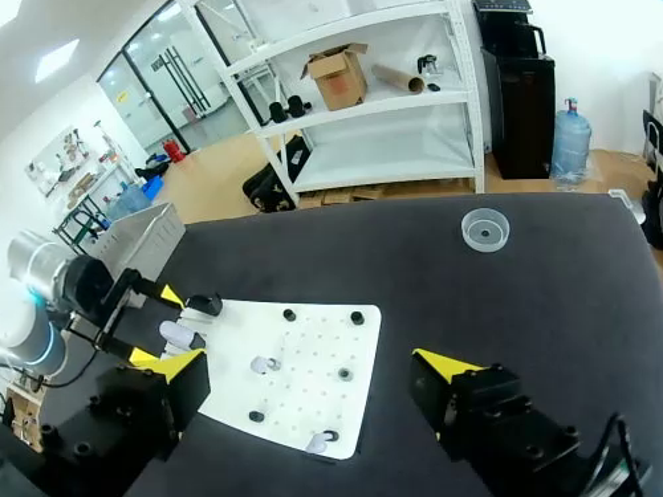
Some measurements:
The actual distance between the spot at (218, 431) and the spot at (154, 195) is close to 12.9 ft.
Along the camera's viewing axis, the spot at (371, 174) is 5.0 ft out.
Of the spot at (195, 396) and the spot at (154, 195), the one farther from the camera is the spot at (154, 195).
